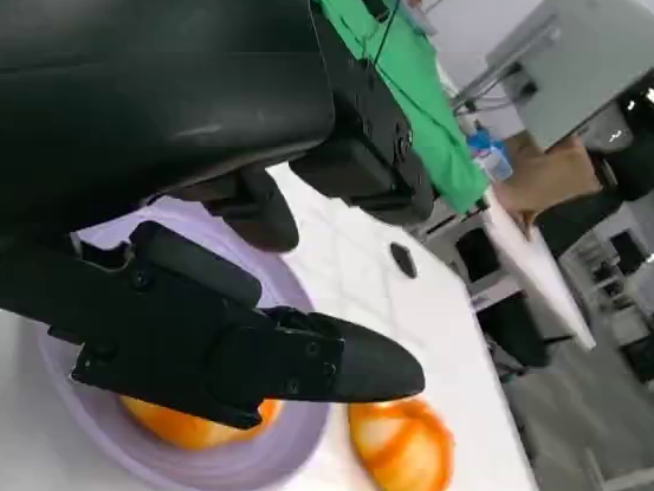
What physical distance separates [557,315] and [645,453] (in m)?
3.863

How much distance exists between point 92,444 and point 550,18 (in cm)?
142.6

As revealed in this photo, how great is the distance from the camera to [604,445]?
3.217 m

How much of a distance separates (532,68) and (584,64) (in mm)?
166

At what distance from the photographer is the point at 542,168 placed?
1146 millimetres

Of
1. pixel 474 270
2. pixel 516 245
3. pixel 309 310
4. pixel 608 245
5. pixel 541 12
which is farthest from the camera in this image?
pixel 608 245

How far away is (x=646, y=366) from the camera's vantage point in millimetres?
4851

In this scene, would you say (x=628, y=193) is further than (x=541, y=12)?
Yes

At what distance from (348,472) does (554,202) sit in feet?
3.330

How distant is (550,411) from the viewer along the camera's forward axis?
280.3 cm

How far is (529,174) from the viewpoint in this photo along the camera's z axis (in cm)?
116.2

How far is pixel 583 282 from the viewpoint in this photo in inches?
199.00

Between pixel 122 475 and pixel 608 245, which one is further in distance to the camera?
pixel 608 245

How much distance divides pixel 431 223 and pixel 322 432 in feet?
2.225

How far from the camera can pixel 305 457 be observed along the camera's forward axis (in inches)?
10.94

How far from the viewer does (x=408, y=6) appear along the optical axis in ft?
4.704

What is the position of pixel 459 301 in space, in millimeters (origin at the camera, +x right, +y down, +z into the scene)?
(212, 90, 739)

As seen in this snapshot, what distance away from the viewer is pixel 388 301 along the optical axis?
0.545 metres

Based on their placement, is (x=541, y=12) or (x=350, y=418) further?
(x=541, y=12)

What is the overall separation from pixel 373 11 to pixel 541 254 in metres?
0.785

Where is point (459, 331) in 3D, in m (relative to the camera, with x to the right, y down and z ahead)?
(0.191, 0.125, 0.665)

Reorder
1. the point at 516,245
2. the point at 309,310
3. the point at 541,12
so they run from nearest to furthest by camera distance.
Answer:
the point at 309,310
the point at 516,245
the point at 541,12

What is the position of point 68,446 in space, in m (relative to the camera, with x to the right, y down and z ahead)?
(-0.116, 0.091, 0.207)
